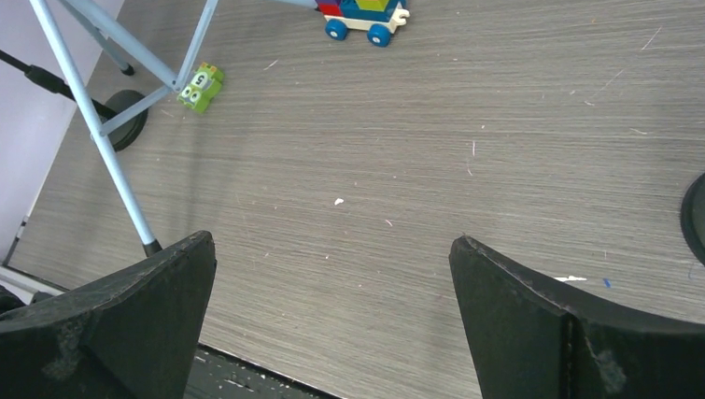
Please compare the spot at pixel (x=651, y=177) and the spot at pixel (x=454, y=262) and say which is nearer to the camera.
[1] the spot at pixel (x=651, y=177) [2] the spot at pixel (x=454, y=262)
2
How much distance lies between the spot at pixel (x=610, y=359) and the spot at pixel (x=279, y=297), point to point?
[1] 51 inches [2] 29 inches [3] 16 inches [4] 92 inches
3
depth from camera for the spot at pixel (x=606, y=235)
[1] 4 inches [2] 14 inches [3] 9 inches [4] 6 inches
2
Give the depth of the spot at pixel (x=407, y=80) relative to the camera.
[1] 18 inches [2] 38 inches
1
